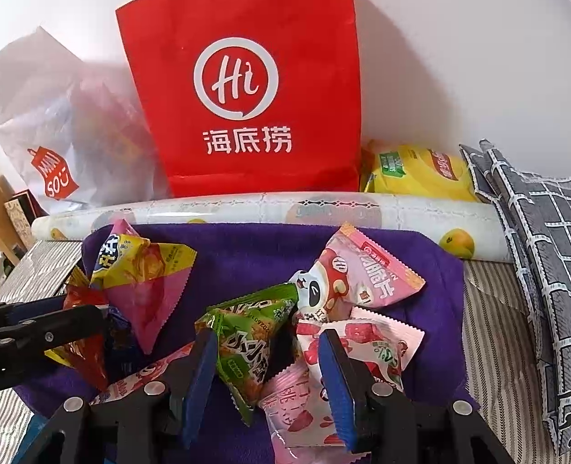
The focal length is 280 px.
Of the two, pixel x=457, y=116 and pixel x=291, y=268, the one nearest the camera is pixel x=291, y=268.
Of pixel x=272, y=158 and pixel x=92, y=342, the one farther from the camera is pixel x=272, y=158.
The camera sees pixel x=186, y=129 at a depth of 27.1 cm.
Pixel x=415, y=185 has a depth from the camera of 26.9 cm.
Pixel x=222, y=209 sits 25.7 cm from the camera.
